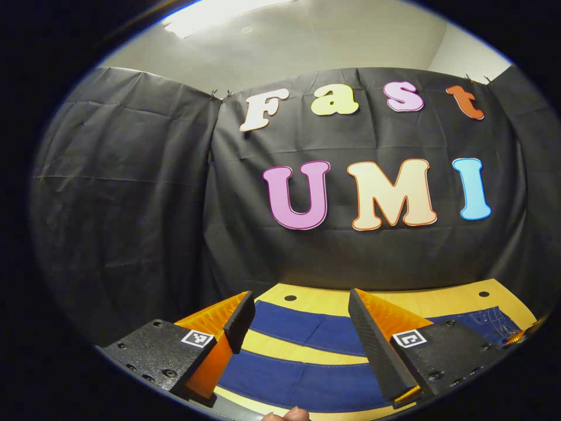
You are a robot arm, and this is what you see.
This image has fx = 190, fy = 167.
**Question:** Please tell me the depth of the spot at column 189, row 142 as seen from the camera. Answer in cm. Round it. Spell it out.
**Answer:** Eighty-three centimetres.

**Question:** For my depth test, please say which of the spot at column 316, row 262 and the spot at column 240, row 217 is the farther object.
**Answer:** The spot at column 240, row 217.

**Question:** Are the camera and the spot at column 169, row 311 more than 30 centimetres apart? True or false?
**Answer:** True.

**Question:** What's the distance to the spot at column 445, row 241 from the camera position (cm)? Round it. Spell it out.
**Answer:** Forty-eight centimetres.

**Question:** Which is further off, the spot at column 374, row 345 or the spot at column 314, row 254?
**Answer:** The spot at column 314, row 254.

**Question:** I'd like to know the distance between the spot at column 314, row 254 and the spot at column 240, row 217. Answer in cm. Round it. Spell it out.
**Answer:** Forty-one centimetres.

